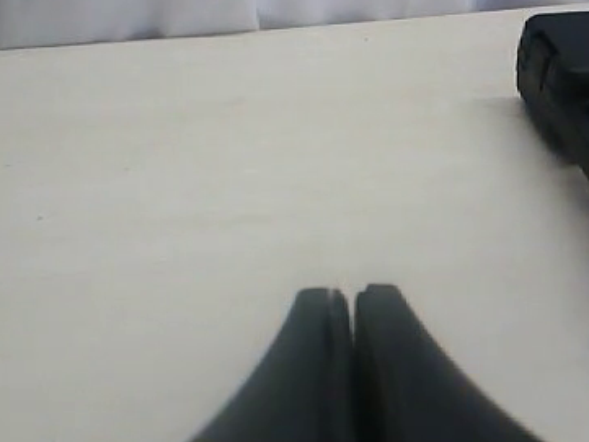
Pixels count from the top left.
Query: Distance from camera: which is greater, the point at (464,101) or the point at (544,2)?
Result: The point at (544,2) is further away.
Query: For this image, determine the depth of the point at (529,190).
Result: 18.6 inches from the camera.
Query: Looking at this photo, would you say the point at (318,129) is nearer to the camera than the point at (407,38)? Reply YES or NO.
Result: YES.
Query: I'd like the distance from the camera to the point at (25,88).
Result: Looks like 23.8 inches.
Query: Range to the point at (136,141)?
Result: Roughly 21.2 inches from the viewpoint.
